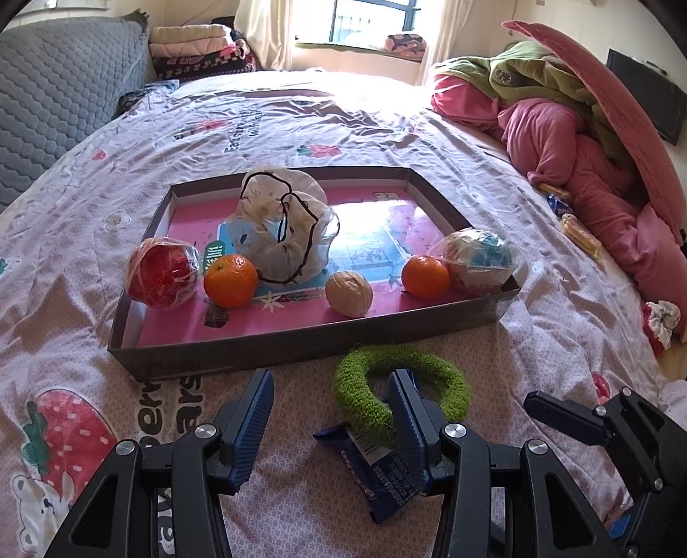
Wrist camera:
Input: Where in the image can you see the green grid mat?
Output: I can't answer that: there isn't a green grid mat in the photo.
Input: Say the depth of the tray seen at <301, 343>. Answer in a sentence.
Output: The depth of the tray seen at <301, 343> is 164 mm.
